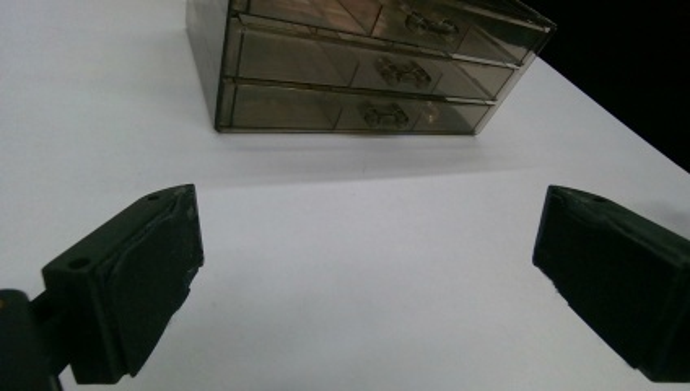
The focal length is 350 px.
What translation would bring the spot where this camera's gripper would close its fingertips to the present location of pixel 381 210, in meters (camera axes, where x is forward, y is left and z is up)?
(0.101, -0.013, -0.002)

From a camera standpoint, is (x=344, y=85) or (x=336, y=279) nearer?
(x=336, y=279)

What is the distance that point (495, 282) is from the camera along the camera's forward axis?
207 mm

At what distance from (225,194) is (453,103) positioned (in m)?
0.192

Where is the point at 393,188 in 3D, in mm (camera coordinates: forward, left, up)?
(233, -32, 5)

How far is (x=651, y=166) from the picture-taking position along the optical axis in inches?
17.51

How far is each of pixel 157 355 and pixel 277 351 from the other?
0.140 ft

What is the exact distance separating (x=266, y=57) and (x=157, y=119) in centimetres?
7.3

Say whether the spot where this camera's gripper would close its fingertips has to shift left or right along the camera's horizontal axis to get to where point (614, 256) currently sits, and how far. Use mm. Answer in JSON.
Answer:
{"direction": "right", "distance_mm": 44}

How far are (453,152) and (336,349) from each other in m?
0.200

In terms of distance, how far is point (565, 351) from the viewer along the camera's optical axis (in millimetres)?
191

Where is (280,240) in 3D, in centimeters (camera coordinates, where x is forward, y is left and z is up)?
(17.5, 3.2, -2.2)

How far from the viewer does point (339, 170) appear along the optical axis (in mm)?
226

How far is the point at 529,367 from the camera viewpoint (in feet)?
0.577

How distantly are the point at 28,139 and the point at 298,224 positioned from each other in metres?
0.132

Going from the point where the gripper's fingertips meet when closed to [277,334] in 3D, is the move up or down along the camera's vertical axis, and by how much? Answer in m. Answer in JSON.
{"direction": "down", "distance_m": 0.049}

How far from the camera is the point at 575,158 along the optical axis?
1.235ft

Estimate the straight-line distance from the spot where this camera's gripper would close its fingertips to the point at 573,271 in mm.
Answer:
55

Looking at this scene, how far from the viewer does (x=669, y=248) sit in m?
0.062

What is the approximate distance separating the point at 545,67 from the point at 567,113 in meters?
0.175

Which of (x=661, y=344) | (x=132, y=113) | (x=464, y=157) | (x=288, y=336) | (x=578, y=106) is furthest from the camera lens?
(x=578, y=106)

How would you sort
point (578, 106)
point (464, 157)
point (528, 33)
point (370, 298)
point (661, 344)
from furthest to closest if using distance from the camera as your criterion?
point (578, 106) → point (464, 157) → point (528, 33) → point (370, 298) → point (661, 344)

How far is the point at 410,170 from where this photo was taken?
0.834ft

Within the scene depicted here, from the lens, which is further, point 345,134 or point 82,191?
point 345,134

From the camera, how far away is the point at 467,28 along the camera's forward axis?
0.753 ft

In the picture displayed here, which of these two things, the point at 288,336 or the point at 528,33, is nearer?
the point at 288,336

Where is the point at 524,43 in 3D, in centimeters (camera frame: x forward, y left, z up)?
(26.1, -13.3, 11.3)
